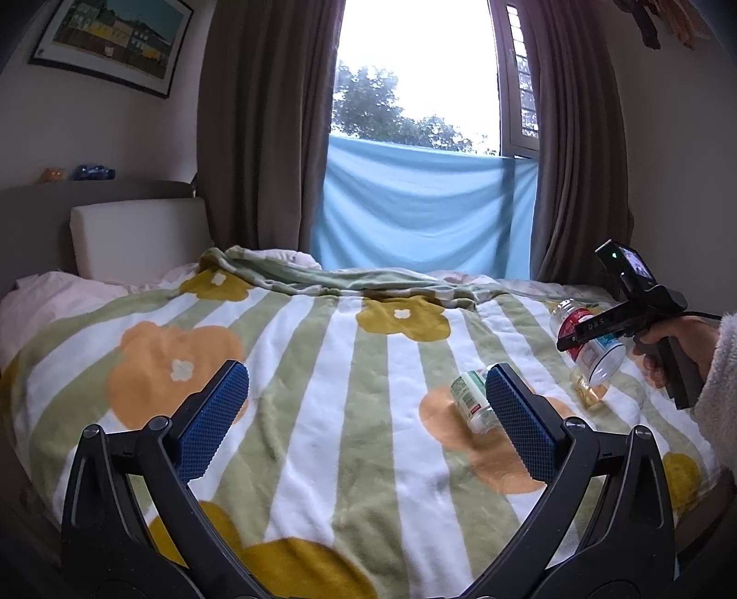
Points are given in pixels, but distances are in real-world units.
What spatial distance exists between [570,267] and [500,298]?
25.59 inches

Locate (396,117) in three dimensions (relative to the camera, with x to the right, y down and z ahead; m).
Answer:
(0.139, -0.825, 1.141)

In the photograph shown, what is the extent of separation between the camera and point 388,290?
88.0 centimetres

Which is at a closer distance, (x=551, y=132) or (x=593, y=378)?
(x=593, y=378)

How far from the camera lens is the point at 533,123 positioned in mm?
1054

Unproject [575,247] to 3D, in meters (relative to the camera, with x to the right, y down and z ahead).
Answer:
(1.025, -0.226, 1.100)

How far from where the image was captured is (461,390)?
0.416 metres

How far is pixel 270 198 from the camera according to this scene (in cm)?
98.0

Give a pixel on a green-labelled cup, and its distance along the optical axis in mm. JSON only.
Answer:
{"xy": [472, 401], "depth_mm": 384}

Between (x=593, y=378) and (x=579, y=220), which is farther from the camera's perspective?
(x=579, y=220)

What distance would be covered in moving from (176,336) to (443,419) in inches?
21.26

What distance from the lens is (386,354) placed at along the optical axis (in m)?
0.591

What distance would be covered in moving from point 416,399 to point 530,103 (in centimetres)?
147.5

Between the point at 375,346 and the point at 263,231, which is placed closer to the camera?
the point at 375,346

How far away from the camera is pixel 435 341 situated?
653mm

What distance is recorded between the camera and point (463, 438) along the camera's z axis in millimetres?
365

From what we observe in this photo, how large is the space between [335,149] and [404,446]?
1174 millimetres

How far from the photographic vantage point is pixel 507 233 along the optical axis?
1255mm
